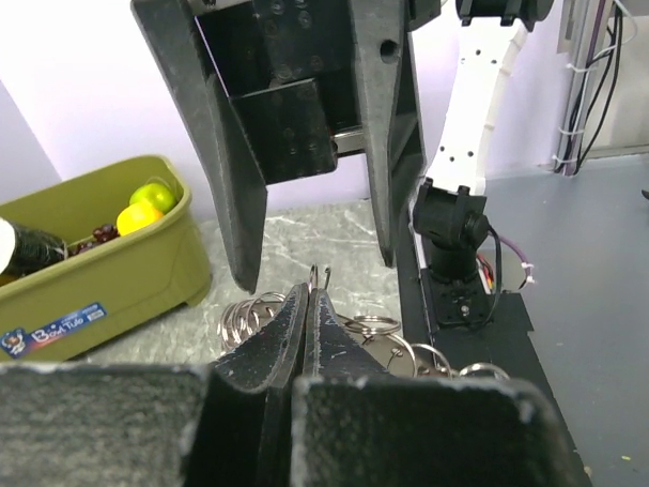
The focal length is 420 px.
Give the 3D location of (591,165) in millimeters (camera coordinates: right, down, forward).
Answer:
(499, -146, 771)

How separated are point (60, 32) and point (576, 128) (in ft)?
2.963

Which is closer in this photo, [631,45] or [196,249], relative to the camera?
[196,249]

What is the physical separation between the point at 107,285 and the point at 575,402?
0.568 m

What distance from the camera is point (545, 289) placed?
1.820 feet

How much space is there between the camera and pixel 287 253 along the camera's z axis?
720 millimetres

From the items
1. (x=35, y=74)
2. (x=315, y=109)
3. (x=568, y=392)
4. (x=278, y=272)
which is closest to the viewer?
(x=315, y=109)

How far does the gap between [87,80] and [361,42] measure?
0.785 metres

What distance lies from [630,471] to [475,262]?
276mm

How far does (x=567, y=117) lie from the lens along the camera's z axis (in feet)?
2.349

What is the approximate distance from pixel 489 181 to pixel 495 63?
366 millimetres

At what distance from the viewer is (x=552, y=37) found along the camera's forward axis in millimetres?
672

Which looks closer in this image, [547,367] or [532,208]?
[547,367]

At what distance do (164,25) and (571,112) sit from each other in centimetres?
74.4

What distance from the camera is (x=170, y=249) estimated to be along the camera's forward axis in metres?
0.571

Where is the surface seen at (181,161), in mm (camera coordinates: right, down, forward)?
(-289, -166, 846)

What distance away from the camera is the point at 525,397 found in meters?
0.033

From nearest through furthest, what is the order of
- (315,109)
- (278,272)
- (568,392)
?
(315,109), (568,392), (278,272)

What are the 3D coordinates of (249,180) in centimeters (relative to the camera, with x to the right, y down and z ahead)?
(-3.3, -2.8, 18.7)

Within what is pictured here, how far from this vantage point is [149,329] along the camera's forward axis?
0.628 metres

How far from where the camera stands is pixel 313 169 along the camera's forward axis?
0.711 ft

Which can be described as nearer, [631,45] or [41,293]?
[41,293]

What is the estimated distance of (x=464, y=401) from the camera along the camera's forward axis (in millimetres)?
32
